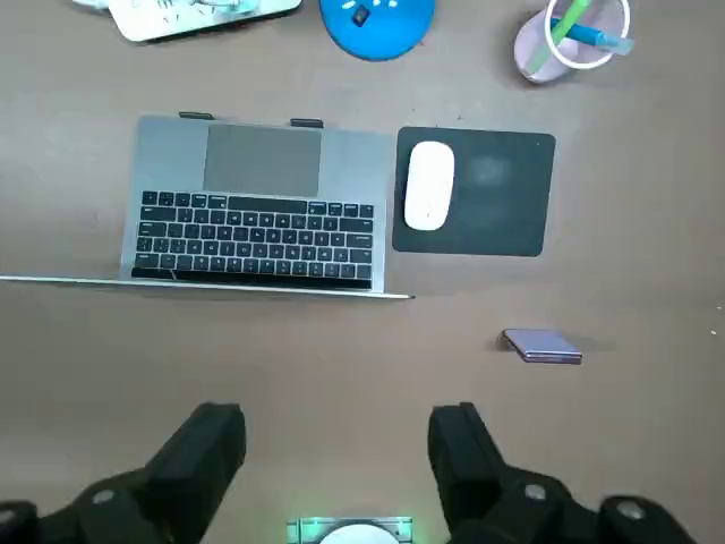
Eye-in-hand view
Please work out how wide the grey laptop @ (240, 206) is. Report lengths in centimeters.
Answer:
19.5 cm
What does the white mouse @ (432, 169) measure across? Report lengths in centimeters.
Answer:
It's about 5.8 cm across.
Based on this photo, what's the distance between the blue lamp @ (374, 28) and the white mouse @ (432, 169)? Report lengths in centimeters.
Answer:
They're about 18.0 cm apart.
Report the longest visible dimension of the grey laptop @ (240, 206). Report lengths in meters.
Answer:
Around 0.301 m long.
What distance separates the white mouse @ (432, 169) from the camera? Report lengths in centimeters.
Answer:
The depth is 54.9 cm.
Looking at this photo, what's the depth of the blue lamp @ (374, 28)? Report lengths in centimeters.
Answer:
It's about 52.2 cm away.
